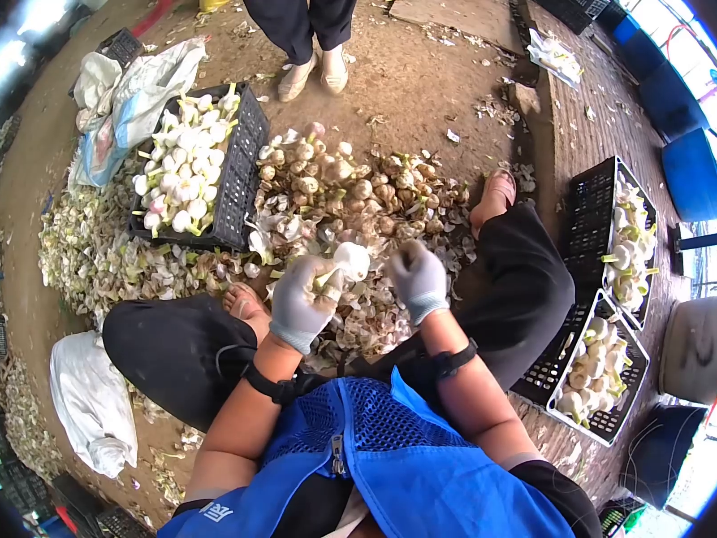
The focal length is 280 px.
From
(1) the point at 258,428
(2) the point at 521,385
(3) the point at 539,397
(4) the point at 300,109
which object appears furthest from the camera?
(4) the point at 300,109

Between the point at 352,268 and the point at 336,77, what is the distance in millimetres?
759

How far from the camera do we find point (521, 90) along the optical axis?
0.801m

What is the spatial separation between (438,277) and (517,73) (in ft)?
4.112

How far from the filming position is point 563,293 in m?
0.343

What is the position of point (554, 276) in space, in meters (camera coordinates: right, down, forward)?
(0.314, 0.011, 0.360)

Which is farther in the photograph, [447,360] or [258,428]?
[447,360]

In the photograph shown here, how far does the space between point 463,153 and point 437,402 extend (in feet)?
2.515

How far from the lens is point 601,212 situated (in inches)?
20.68

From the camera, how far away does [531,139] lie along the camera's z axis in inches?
32.52

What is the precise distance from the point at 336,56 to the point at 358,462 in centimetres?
104.2

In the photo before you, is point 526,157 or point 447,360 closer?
point 447,360

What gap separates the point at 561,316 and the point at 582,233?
433 mm

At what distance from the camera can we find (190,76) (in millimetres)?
730

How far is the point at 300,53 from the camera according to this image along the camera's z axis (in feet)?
2.078

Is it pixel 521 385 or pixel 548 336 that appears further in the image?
pixel 521 385

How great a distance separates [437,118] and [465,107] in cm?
14.4

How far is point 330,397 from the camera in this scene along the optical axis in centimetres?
29.6

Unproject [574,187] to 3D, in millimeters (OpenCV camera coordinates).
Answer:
(731, -275, 686)

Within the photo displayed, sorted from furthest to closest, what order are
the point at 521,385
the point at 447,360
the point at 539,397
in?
the point at 521,385 > the point at 539,397 > the point at 447,360

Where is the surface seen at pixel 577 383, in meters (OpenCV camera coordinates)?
(0.540, 0.280, 0.474)

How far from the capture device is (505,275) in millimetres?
456

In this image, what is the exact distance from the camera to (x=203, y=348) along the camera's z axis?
1.204 feet
